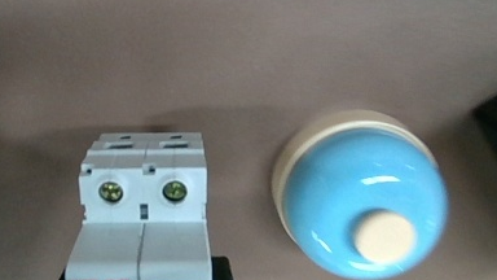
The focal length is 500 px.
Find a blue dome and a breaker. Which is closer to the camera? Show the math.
Blue dome: at (363, 210), depth ≈ 16.6 cm
Breaker: at (143, 261), depth ≈ 12.7 cm
Compare the depths: 12.7 < 16.6
Closer to the camera: breaker
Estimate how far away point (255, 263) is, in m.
0.215
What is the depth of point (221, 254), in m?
0.214
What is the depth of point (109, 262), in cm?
12.6
